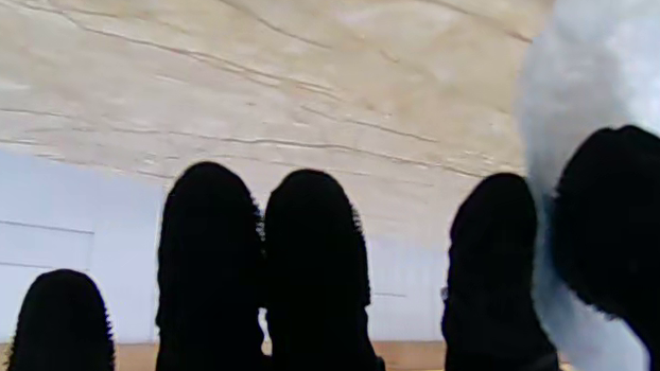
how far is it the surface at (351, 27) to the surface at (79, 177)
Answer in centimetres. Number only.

28.7

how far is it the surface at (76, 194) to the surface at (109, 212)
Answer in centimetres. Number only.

2.6

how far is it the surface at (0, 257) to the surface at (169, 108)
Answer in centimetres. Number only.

18.9

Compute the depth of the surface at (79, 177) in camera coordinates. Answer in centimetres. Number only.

39.7

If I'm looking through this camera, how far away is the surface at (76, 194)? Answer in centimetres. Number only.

39.6

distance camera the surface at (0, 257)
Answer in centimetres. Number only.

35.9

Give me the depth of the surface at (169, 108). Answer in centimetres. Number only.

25.6

